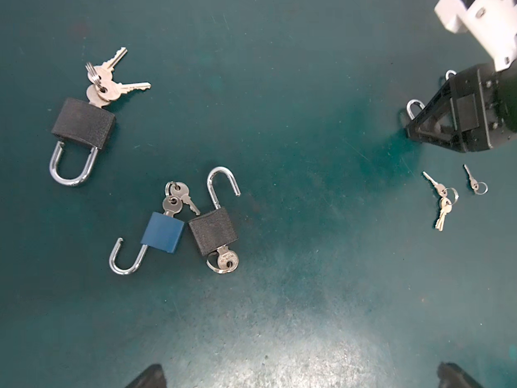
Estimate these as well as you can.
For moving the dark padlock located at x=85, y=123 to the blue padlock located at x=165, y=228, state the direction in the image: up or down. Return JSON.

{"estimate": "down"}

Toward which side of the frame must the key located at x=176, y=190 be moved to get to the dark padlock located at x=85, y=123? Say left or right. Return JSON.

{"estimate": "left"}

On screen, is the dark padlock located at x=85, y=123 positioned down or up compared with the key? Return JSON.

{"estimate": "up"}

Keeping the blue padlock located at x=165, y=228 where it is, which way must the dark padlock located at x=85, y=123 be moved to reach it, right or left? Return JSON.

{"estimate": "right"}

